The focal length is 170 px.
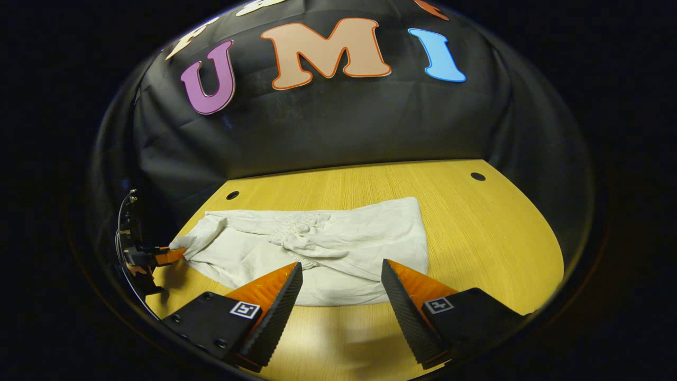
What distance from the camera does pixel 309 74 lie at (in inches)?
14.80

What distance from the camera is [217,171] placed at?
0.60 m

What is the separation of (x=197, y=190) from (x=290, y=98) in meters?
0.68

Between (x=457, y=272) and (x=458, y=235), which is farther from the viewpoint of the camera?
(x=458, y=235)

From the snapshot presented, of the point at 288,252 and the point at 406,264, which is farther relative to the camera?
the point at 288,252

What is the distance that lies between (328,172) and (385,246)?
43.5 cm

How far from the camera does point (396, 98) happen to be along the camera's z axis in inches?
16.96

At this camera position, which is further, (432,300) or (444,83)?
(444,83)

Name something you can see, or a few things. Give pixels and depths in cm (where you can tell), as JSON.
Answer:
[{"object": "trousers", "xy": [328, 248], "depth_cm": 24.8}, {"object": "table", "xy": [486, 233]}]

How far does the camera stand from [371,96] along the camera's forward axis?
434mm

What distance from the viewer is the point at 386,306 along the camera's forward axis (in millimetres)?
195

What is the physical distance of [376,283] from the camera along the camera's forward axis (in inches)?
8.20

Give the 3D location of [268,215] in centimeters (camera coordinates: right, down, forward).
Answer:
(-18.7, 6.1, 41.8)

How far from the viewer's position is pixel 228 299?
6.4 centimetres

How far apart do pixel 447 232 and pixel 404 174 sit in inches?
11.07

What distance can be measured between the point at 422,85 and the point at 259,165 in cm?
67.4

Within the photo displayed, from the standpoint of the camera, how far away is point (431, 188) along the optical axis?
0.44 meters

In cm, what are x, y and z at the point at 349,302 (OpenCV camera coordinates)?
(1.4, 17.9, 20.2)
